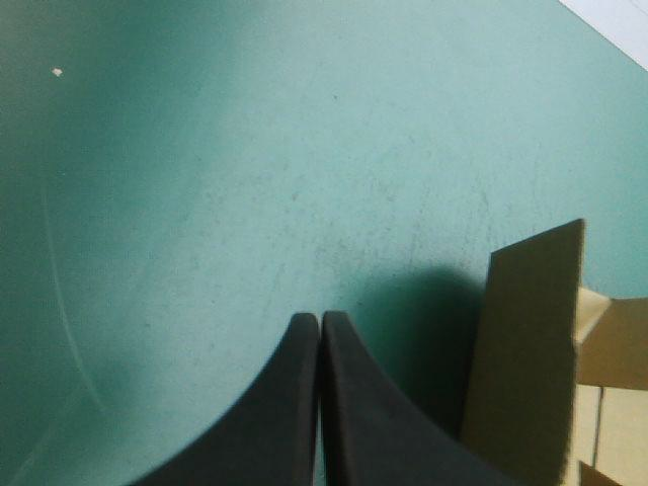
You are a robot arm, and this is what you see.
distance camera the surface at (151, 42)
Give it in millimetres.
~306 mm
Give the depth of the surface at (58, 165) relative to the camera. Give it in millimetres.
~264 mm
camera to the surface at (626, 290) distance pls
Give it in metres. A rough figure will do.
~0.44 m
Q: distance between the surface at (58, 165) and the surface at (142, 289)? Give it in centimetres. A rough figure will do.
~8 cm
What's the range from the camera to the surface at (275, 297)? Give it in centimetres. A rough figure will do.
~30 cm
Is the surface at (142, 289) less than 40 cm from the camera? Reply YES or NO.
YES
